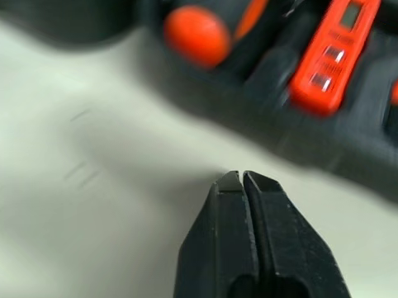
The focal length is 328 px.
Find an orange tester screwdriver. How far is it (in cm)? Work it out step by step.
Position in the image: (334, 41)
Edge pixels: (319, 26), (363, 47)
Size in the image = √((363 − 319)² + (47 − 26)²) = 49 px
Physical size ≈ 1.7 cm
Distance from the camera = focal length × physical size / size in the image = 328 × 1.7 / 49 = 11.4 cm
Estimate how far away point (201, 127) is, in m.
0.120
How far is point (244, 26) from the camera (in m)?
0.112
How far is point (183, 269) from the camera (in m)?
0.060
